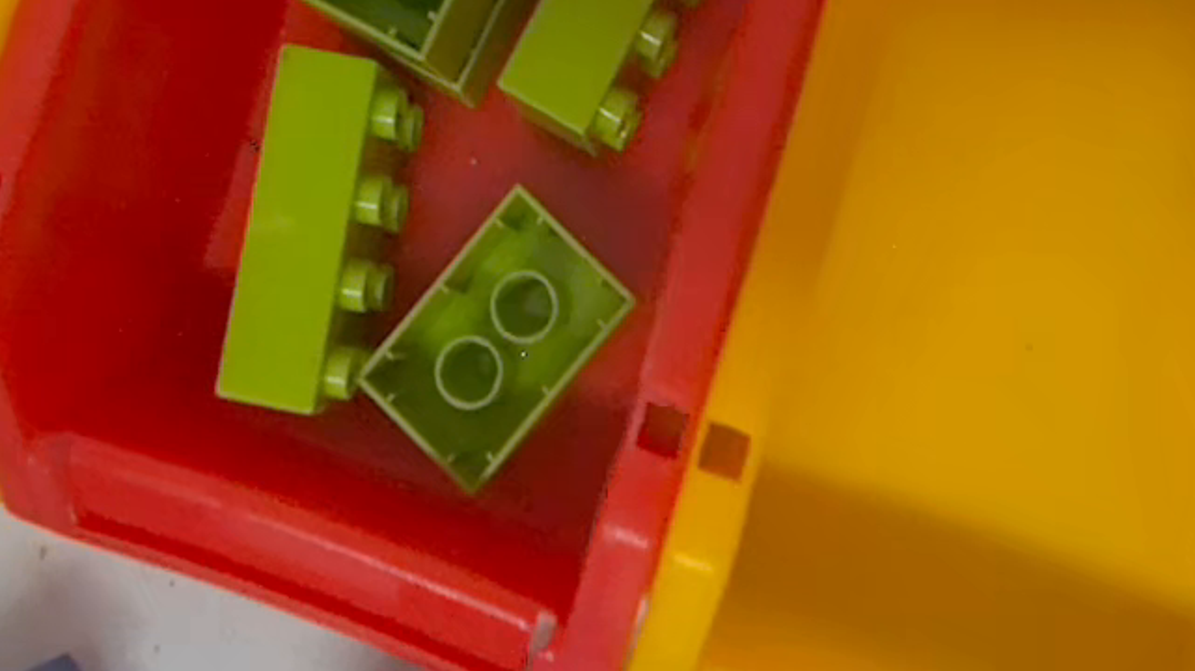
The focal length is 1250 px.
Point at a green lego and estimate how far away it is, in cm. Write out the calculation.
Position in the image: (517, 315)
Opposite edges: (412, 437), (579, 244)
Size in the image = √((579 − 412)² + (437 − 244)²) = 255 px
Real size ≈ 4.8 cm
Depth = focal length × real size ÷ size in the image = 1250 × 4.8 ÷ 255 = 23.5 cm
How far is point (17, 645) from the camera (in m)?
0.272
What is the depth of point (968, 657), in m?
0.251
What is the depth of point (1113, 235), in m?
0.256
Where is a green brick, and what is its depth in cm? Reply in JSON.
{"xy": [604, 28], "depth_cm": 23.5}
